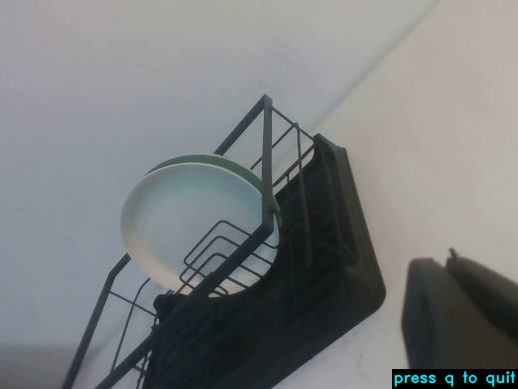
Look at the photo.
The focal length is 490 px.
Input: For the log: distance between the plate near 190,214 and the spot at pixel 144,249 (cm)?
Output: approximately 7.8 centimeters
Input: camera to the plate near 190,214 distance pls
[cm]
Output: approximately 57.2 centimeters
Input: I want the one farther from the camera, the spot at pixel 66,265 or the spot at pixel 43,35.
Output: the spot at pixel 66,265
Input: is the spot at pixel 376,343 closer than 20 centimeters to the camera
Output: no
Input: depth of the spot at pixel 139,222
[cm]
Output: approximately 58.6 centimeters
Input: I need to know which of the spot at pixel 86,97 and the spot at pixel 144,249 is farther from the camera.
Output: the spot at pixel 86,97
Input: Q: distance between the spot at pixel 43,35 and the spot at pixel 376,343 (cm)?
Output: approximately 56.7 centimeters
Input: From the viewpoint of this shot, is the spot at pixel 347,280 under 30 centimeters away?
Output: no
